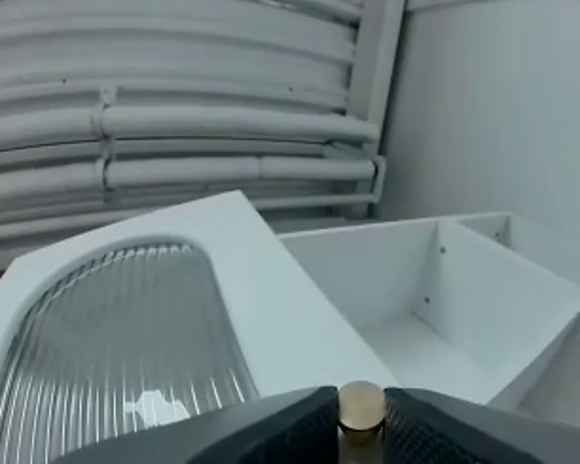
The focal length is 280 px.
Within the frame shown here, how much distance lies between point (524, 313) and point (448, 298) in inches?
6.61

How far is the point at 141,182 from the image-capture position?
866 mm

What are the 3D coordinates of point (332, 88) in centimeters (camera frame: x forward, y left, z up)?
(139.3, -19.8, 74.8)

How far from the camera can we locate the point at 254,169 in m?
0.98

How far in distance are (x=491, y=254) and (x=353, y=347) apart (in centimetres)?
44.7

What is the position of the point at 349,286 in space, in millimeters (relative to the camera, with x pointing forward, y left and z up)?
(501, -106, -99)

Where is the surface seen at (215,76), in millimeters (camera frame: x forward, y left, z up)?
(1175, 339, 662)

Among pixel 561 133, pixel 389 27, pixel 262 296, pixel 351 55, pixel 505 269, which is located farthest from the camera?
pixel 351 55

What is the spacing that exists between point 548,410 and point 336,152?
130.7cm

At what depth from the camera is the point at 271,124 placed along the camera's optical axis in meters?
0.94

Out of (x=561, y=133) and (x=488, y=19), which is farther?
(x=488, y=19)

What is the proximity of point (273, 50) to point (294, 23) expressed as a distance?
0.545 feet

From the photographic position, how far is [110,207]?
35.17 inches

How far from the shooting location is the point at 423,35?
1.05m

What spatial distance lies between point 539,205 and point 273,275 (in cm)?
92.7

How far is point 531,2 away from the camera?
0.58 m

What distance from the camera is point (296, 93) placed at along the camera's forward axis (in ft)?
4.38

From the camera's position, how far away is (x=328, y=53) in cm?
130.0

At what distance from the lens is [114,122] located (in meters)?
0.77

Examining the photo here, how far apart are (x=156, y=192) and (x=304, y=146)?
28.21 inches

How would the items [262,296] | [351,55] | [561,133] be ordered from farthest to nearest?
[351,55] → [561,133] → [262,296]

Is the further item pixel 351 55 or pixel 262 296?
pixel 351 55

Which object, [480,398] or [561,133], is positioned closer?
[480,398]
